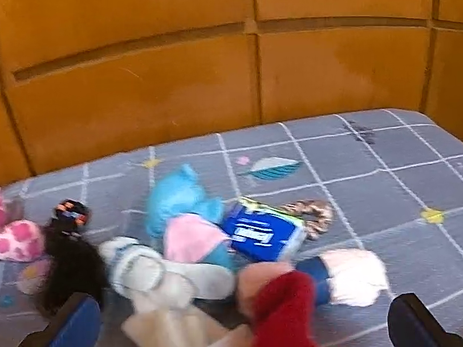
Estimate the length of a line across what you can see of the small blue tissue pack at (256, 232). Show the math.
Physical size ≈ 8.0 cm
Edges: (222, 221), (300, 247)
Apparent size = √((300 - 222)² + (247 - 221)²) = 82 px
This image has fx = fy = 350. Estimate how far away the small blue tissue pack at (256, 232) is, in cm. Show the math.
Distance from the camera = focal length × physical size / apparent size = 350 × 8.0 / 82 = 34.1 cm
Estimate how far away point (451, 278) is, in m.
0.295
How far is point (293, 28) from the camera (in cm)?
51.4
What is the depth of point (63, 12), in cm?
39.4
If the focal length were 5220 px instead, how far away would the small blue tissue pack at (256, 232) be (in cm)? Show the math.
Distance from the camera = focal length × physical size / apparent size = 5220 × 8.0 / 82 = 509.3 cm
